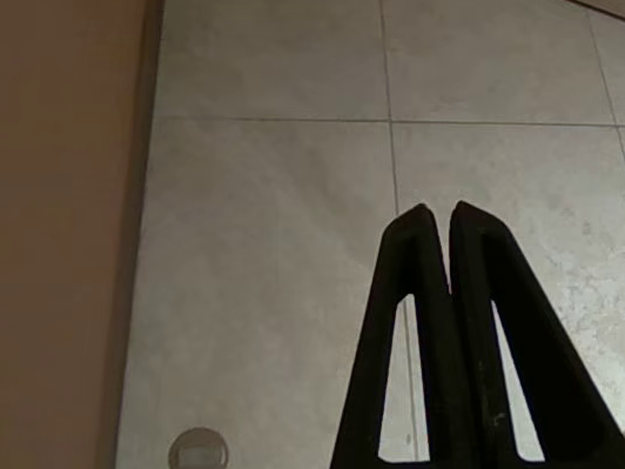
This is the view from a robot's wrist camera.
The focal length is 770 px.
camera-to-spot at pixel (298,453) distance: 76 centimeters
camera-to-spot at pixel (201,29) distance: 103 centimeters
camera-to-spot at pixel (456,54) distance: 103 centimeters
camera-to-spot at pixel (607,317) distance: 84 centimeters
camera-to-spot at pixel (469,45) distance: 104 centimeters
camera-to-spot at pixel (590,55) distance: 103 centimeters
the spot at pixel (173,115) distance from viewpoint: 96 centimeters
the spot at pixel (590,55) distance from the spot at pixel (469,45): 17 centimeters
